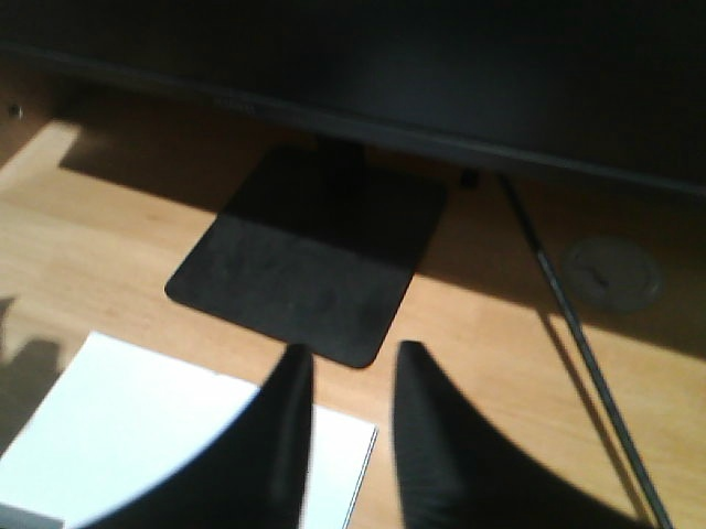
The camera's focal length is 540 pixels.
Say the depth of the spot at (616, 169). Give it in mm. I'd say 233 millimetres.
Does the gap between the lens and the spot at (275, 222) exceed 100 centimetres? no
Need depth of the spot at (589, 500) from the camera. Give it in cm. About 6.4 centimetres from the camera.
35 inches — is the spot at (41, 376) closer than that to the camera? yes
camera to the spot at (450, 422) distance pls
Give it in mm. I'd estimate 93 millimetres.
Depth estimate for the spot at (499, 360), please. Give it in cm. Approximately 36.8 centimetres.
